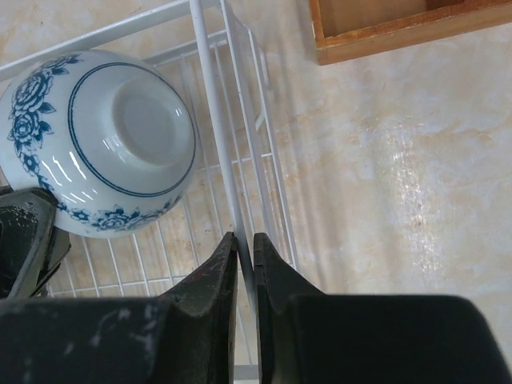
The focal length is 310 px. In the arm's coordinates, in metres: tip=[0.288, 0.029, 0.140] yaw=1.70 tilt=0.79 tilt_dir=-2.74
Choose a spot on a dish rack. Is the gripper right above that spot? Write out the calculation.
Dish rack: pixel (257, 203)
Where the gripper would land: (289, 200)
Gap right in the picture ≈ -0.029 m
Gap up in the picture ≈ -0.004 m
Picture right, in the arm's axes = (cos(yaw), sin(yaw)) = (cos(1.70), sin(1.70)) = (-0.129, 0.992)
Picture up, in the arm's axes = (-sin(yaw), cos(yaw)) = (-0.992, -0.129)
Move = gap right × picture right + gap up × picture up = -0.029 × (-0.129, 0.992) + (-0.004) × (-0.992, -0.129) = (0.008, -0.028) m
New position = tip + move = (0.288, 0.029) + (0.008, -0.028) = (0.296, 0.001) m
Distance to move = √(0.008² + (-0.028)²) = 0.029 m
Lined up (within 0.02 m)? 0.029 ≥ 0.02, so no
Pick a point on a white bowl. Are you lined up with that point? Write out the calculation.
White bowl: pixel (97, 130)
Where the gripper would land: (289, 200)
Gap right in the picture ≈ -0.081 m
Gap up in the picture ≈ 0.052 m
Picture right, in the arm's axes = (cos(yaw), sin(yaw)) = (cos(1.70), sin(1.70)) = (-0.129, 0.992)
Picture up, in the arm's axes = (-sin(yaw), cos(yaw)) = (-0.992, -0.129)
Move = gap right × picture right + gap up × picture up = -0.081 × (-0.129, 0.992) + 0.052 × (-0.992, -0.129) = (-0.041, -0.087) m
New position = tip + move = (0.288, 0.029) + (-0.041, -0.087) = (0.247, -0.058) m
Distance to move = √((-0.041)² + (-0.087)²) = 0.096 m
Lined up (within 0.02 m)? 0.096 ≥ 0.02, so no
